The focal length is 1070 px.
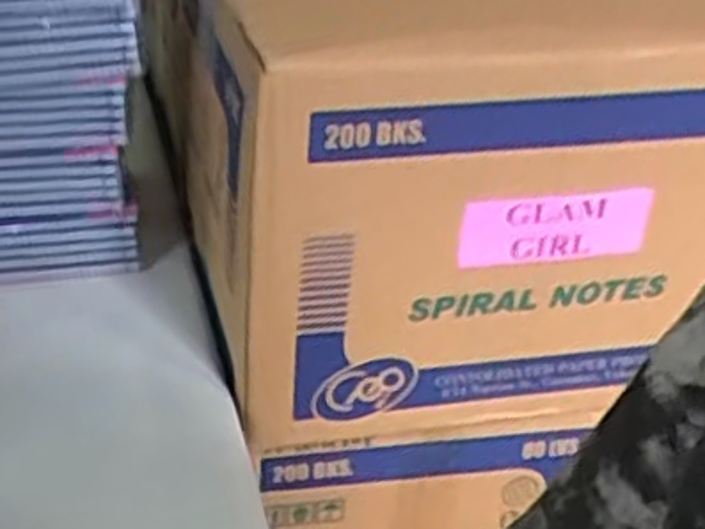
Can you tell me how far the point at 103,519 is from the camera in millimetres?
662

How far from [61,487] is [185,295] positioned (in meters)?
0.23

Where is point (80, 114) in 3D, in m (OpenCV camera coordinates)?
(-0.209, -0.116, 0.812)

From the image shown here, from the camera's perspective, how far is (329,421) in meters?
0.78

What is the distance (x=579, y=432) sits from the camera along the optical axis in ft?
2.93

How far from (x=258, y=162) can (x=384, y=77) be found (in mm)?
92

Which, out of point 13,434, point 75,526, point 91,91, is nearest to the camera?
point 75,526

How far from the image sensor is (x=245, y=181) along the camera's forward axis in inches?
25.95

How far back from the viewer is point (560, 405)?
33.07 inches

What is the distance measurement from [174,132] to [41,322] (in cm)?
21.9

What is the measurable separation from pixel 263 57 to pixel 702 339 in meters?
0.41

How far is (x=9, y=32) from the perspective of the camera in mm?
767

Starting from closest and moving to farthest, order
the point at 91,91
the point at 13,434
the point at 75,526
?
the point at 75,526 → the point at 13,434 → the point at 91,91

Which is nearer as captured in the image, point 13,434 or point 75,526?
point 75,526

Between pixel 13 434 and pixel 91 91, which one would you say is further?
pixel 91 91

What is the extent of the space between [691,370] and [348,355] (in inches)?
19.12

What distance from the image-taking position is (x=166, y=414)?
758mm

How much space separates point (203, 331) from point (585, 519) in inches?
21.72

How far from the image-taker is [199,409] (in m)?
0.77

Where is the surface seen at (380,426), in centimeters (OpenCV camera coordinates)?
(2.1, 12.1, 79.7)

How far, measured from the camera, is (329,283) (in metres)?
0.72

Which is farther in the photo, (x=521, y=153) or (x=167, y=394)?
(x=167, y=394)

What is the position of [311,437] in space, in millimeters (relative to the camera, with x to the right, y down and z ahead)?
(-30, 128, 785)
